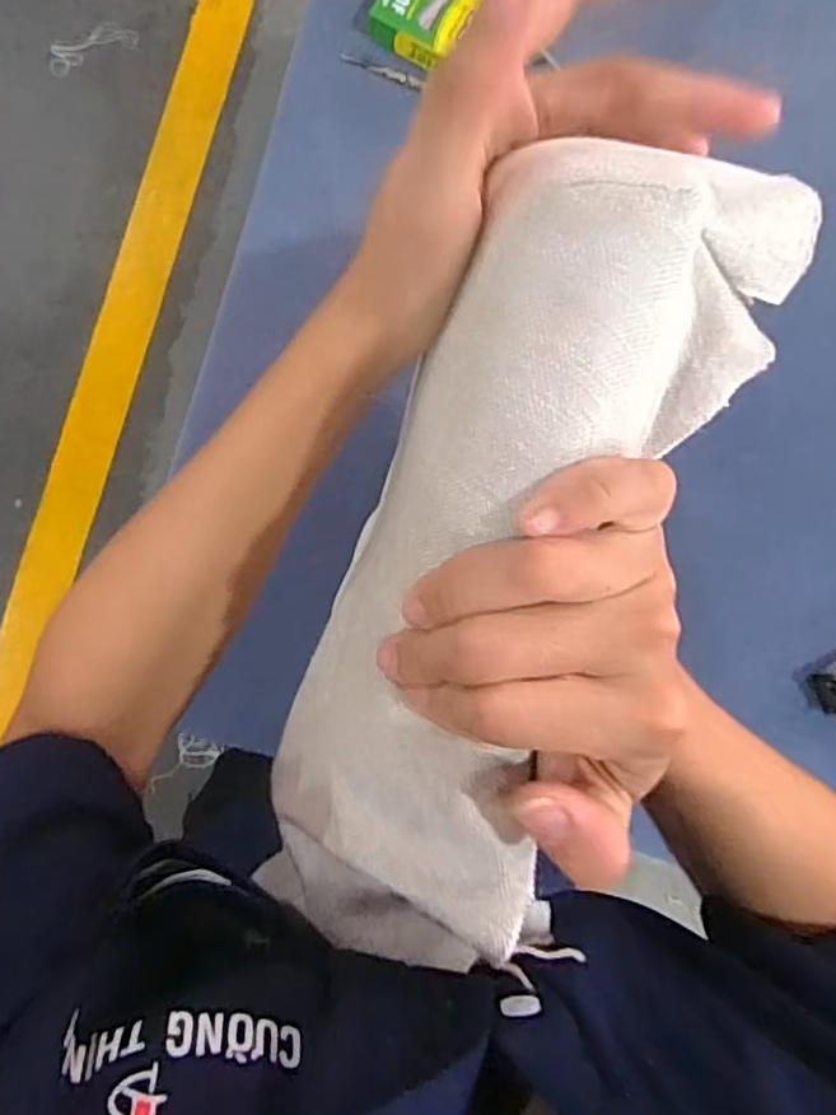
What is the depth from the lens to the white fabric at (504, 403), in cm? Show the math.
Edges: (676, 154), (375, 957)
Real span across the line of sight: about 27.6 cm
Span in pixels = sqrt((676 - 375)^2 + (957 - 154)^2) = 858 px
Focal length: about 710 px
Distance = focal length * real span / span in pixels = 710 * 27.6 / 858 = 22.8 cm
